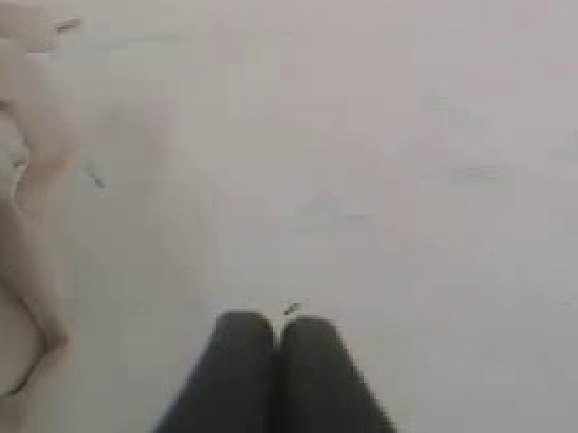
Input: Work out which of the point at x=186, y=114 and the point at x=181, y=370 is closer to the camera.
A. the point at x=186, y=114 B. the point at x=181, y=370
Output: B. the point at x=181, y=370
Input: distance from camera to the point at x=137, y=66?
A. 85.9 inches B. 19.0 inches C. 40.4 inches D. 182.5 inches
Output: B. 19.0 inches
Input: distance camera the point at x=249, y=387
A. 2.1 inches B. 7.4 inches C. 14.0 inches D. 3.9 inches
Output: D. 3.9 inches
Input: How far does the camera sit from the point at x=274, y=375?
A. 6.3 inches B. 9.9 inches C. 4.0 inches D. 2.6 inches
Output: C. 4.0 inches
